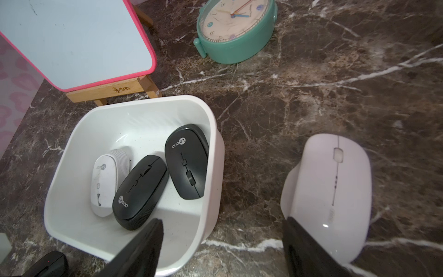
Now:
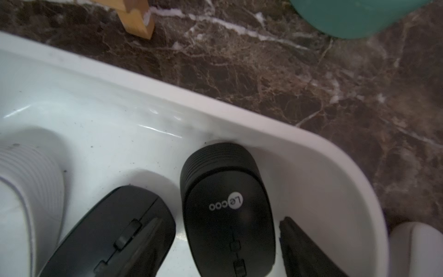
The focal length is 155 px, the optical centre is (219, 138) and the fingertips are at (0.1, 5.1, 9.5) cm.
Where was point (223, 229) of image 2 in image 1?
[178, 154]
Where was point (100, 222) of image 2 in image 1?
[137, 168]
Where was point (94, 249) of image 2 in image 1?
[133, 177]
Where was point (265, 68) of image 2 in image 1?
[207, 90]
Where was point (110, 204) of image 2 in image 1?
[141, 161]
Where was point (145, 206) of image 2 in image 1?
[153, 160]
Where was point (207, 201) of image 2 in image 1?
[171, 144]
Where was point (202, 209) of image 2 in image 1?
[170, 148]
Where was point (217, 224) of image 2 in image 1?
[176, 153]
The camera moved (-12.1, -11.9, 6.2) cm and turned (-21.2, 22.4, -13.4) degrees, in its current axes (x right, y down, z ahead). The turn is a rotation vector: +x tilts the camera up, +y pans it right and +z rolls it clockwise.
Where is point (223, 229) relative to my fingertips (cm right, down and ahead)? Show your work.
In image 1: (178, 154)
Lens distortion: small
Without the rotation = (178, 154) rotated by (21.2, -22.4, 13.4) degrees = (101, 71)
Shift in y = 71 − 229 = -158 px
Pixels from centre = 71 − 138 = -67 px
Depth = (focal length × move down − pixels from centre × move ahead) ÷ shift = (155 × (-11.9) − (-67) × 6.2) ÷ (-158) = (-1844.5 − (-415.4)) ÷ (-158) = -1429.1 ÷ (-158) = 9.0 cm
Right of the camera ≈ 0.2 cm
Down from the camera ≈ 4.9 cm
From the fingertips = (right, down, depth) − fingertips = (0.2, 4.9, 9.0) − (0.1, 5.1, 9.5) = (0.1, -0.2, -0.5) cm
Between the fingers? yes
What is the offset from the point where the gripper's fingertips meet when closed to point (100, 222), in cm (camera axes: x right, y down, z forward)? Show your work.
In image 1: (137, 168)
Lens distortion: small
Without the rotation = (137, 168) rotated by (21.2, -22.4, 13.4) degrees = (29, 72)
Shift in y = 72 − 222 = -150 px
Pixels from centre = 72 − 138 = -66 px
Depth = (focal length × move down − pixels from centre × move ahead) ÷ shift = (155 × (-11.9) − (-66) × 6.2) ÷ (-150) = (-1844.5 − (-409.2)) ÷ (-150) = -1435.3 ÷ (-150) = 9.6 cm
Right of the camera ≈ -7.4 cm
Down from the camera ≈ 4.8 cm
From the fingertips = (right, down, depth) − fingertips = (-7.4, 4.8, 9.6) − (0.1, 5.1, 9.5) = (-7.5, -0.3, 0.1) cm
Between the fingers? no
